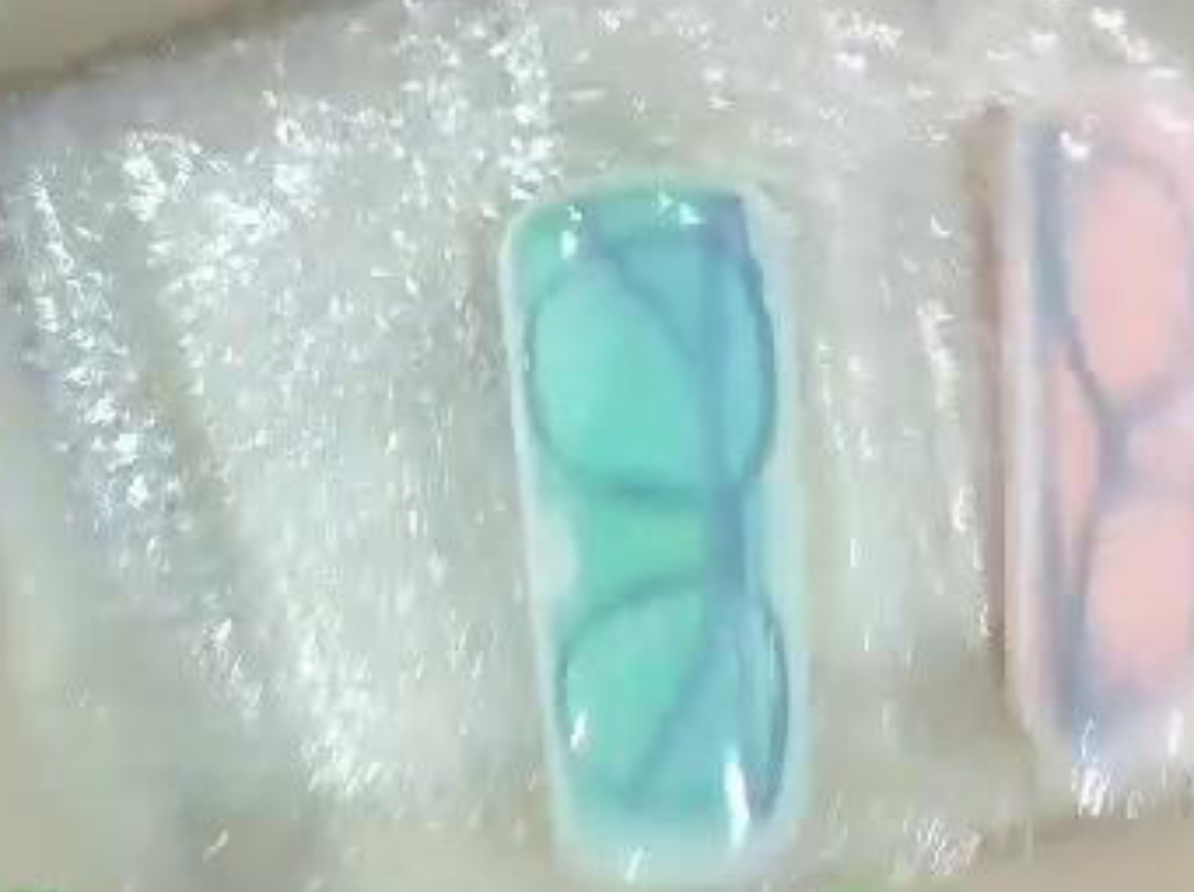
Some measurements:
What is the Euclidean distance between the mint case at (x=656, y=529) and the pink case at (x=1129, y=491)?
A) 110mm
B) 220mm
A
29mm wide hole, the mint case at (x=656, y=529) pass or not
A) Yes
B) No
B
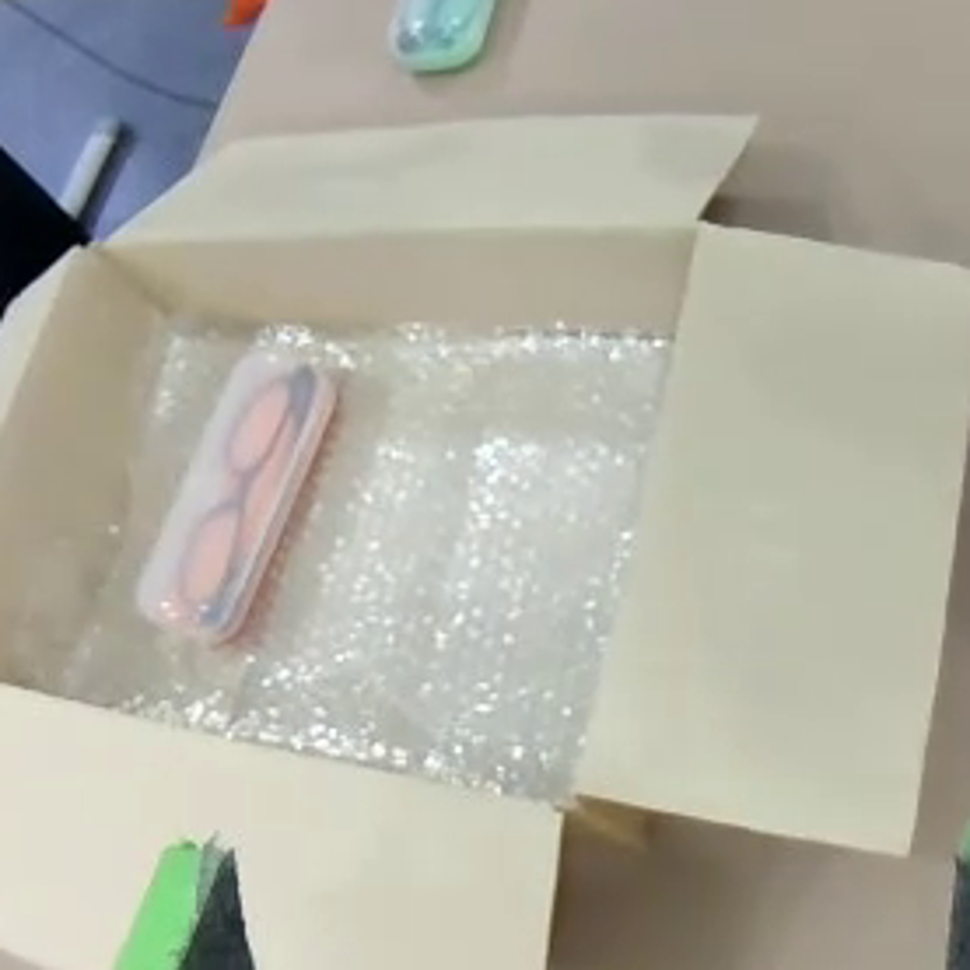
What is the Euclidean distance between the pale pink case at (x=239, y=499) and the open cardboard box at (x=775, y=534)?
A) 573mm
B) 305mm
B
